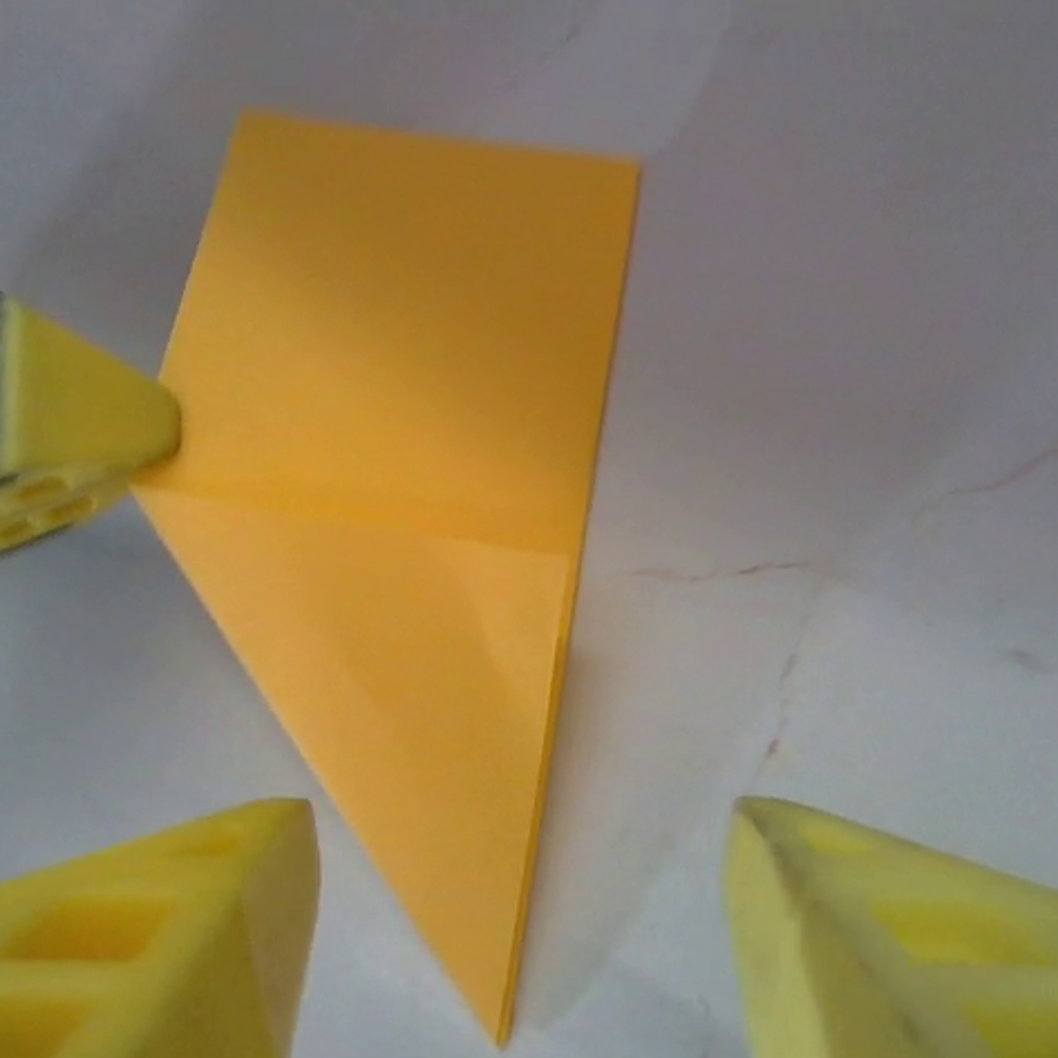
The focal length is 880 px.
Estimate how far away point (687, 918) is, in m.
0.16
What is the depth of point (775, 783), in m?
0.16
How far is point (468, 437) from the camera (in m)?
0.20
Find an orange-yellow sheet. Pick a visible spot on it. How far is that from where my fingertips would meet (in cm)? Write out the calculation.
Where the fingertips would meet: at (522, 844), depth ≈ 9.4 cm
Orange-yellow sheet: at (388, 372), depth ≈ 20.1 cm
Forward = object depth - fingertip depth = 20.1 - 9.4 = 10.7 cm
Right of the fingertips ≈ -2.9 cm
Down from the fingertips ≈ -7.0 cm
Straight-line distance = sqrt(forward^2 + right^2 + down^2) = sqrt(10.7^2 + (-2.9)^2 + (-7.0)^2) = 13.1 cm
